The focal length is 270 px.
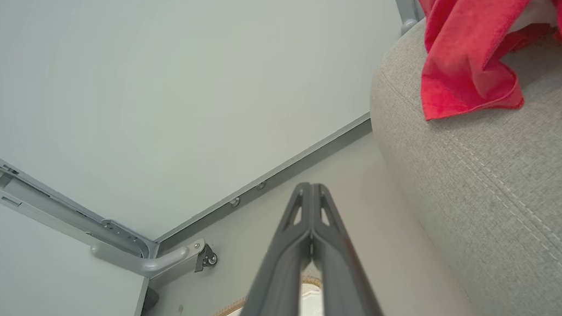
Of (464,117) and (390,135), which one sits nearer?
(464,117)

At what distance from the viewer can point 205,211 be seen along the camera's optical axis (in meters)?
0.842

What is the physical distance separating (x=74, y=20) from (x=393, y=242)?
727 millimetres

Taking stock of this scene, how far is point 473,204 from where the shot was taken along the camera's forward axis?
185mm

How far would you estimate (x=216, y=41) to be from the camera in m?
0.561

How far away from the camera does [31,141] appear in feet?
2.089

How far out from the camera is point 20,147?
0.642m

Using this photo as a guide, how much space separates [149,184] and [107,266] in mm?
231

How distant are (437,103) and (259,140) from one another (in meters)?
0.522

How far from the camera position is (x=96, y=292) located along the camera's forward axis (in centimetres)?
64.6

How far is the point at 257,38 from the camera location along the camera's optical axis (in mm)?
565

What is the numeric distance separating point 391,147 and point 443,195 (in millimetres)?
111

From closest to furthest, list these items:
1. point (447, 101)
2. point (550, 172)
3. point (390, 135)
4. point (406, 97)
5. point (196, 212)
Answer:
point (550, 172), point (447, 101), point (406, 97), point (390, 135), point (196, 212)

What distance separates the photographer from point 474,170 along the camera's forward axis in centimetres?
18.7

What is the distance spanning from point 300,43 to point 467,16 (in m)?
0.444

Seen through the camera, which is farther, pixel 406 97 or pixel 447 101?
pixel 406 97

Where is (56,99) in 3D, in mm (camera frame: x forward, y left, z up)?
(587, 471, 123)

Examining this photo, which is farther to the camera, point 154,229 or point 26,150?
point 154,229

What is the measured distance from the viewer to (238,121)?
67.2 centimetres

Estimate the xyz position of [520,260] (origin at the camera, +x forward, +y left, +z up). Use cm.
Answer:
(15.0, -15.0, -6.4)

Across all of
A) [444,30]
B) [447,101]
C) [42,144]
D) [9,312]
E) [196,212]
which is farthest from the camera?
[196,212]

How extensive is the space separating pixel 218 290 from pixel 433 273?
0.526m

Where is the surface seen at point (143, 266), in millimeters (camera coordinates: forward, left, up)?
(759, 383, -304)
